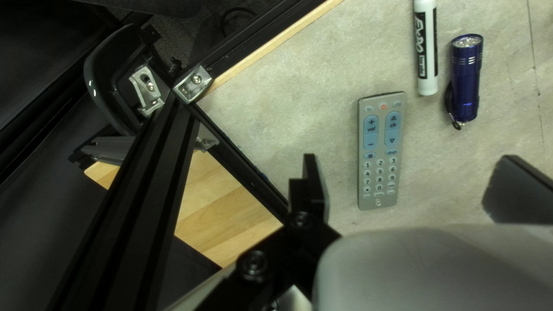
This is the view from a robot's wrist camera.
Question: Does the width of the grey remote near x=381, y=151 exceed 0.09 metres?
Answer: No.

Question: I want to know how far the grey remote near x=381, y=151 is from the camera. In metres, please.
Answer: 0.336

